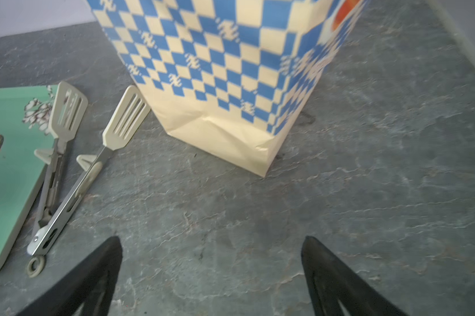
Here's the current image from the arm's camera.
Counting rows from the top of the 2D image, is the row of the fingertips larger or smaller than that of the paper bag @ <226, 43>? larger
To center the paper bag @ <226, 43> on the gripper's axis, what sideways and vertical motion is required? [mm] right 10 mm, then up 83 mm
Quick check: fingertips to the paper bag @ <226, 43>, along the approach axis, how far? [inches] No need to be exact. ~2 in
